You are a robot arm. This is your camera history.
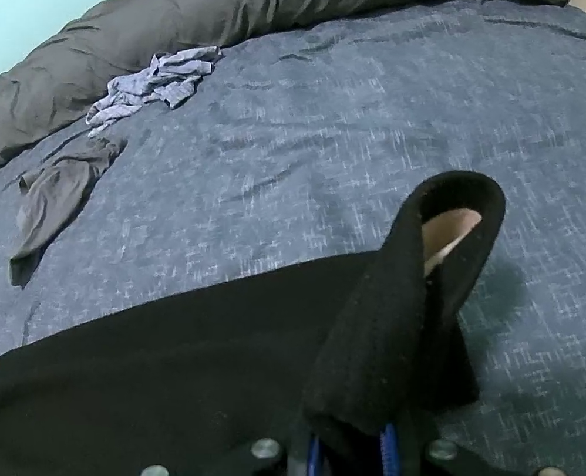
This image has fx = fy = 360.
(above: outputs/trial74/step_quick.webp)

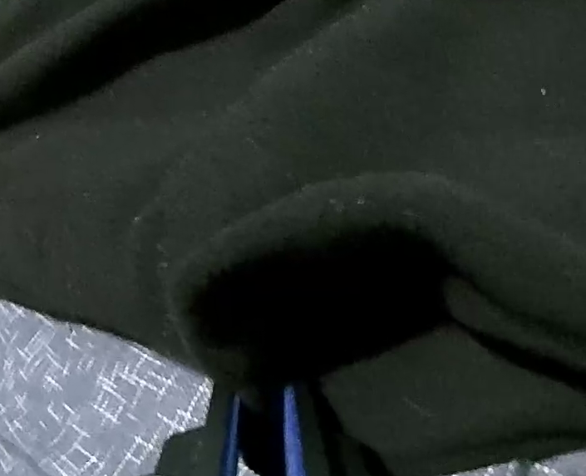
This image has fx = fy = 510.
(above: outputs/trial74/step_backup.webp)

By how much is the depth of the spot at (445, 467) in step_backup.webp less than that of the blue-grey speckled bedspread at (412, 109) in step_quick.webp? 22.8 centimeters.
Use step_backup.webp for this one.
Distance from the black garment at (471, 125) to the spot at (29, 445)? 19.2 centimeters.
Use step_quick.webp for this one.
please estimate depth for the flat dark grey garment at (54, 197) 40.9 centimeters.
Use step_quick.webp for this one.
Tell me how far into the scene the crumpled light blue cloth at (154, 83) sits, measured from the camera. 53.5 centimeters.
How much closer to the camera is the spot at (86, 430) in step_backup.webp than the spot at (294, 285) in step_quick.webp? 6.4 centimeters.
